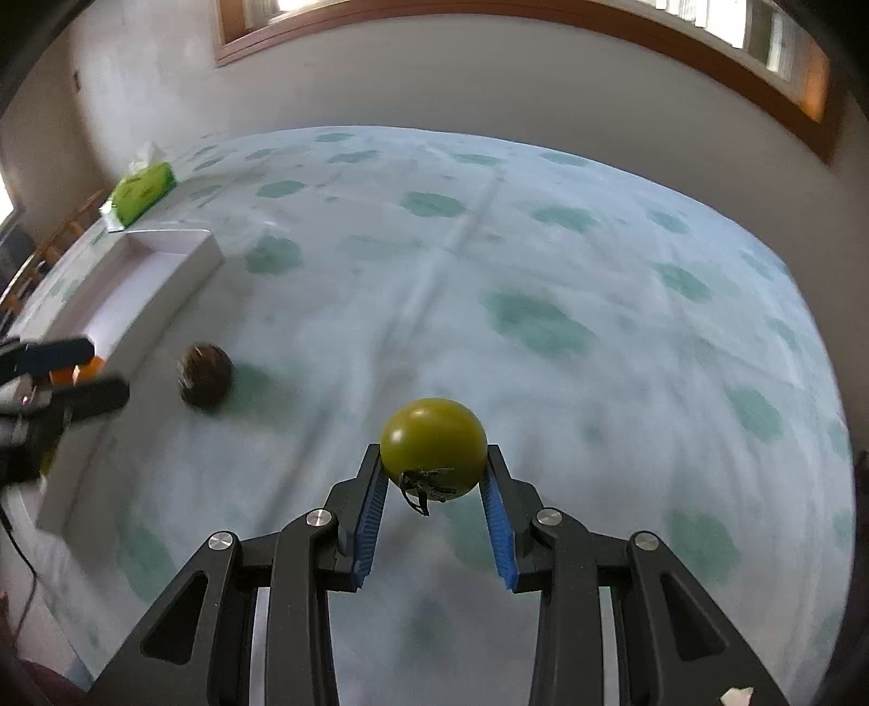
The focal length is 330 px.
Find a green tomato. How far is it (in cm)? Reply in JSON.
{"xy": [433, 440], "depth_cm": 10.1}
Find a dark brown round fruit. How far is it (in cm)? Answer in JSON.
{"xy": [206, 366], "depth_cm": 15.4}
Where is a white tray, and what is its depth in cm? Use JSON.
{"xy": [161, 285], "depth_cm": 18.4}
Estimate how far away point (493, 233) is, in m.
0.25
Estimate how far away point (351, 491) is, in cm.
8.9
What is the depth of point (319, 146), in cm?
39.3
